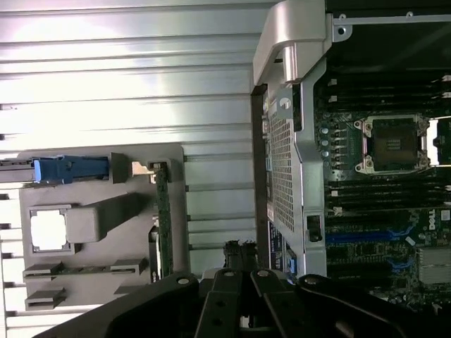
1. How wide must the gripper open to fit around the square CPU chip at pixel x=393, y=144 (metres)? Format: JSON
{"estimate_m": 0.064}
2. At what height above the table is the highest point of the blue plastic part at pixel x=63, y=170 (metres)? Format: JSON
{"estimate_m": 0.163}
